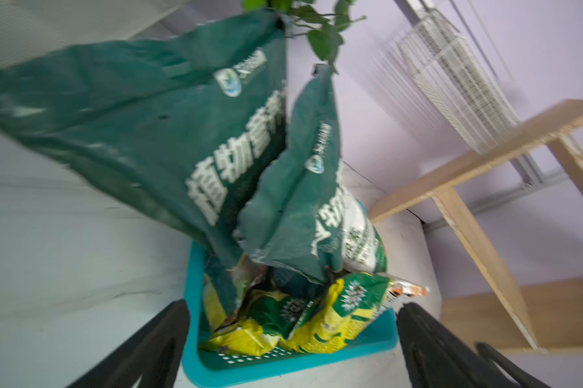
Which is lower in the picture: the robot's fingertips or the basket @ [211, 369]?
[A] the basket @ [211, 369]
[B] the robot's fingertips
A
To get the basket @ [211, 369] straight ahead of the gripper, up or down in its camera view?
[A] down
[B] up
A
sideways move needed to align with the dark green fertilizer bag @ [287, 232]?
0.3in to the left
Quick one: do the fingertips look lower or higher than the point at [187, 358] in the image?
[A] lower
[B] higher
B
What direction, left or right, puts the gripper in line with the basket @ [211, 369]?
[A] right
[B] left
B
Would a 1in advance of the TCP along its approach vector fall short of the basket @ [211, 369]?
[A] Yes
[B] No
A
